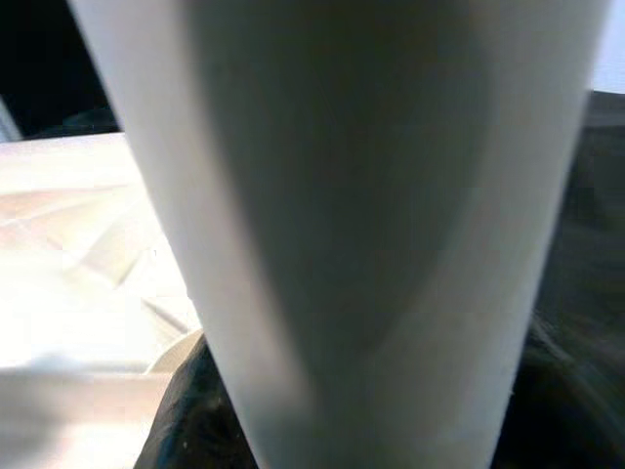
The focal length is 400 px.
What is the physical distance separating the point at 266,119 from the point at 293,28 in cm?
1.1

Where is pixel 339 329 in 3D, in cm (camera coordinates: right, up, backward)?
(0.4, -1.5, -6.0)

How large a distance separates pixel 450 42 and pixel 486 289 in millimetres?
37

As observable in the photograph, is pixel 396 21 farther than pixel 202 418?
No

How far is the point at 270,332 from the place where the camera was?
0.203ft

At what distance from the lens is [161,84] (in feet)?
0.149

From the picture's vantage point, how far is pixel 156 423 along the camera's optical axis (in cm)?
6.4

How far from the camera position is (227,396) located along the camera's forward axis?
6.8cm

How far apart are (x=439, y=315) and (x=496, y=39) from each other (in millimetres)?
39

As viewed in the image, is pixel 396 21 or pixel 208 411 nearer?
pixel 396 21

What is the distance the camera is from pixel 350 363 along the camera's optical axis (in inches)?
2.47

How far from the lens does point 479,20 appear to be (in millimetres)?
49

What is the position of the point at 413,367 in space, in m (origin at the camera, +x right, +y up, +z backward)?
(0.016, -0.022, -0.063)

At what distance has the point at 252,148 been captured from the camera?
0.165 feet

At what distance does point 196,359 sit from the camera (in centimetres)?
7.1

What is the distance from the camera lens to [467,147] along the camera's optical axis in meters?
0.053

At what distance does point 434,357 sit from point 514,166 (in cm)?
3.7

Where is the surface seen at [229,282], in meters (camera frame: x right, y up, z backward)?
(-0.013, -0.008, -0.061)

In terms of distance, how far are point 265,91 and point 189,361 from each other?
5.1cm

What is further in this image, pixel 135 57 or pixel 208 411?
pixel 208 411

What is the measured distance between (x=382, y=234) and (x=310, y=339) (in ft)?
0.068
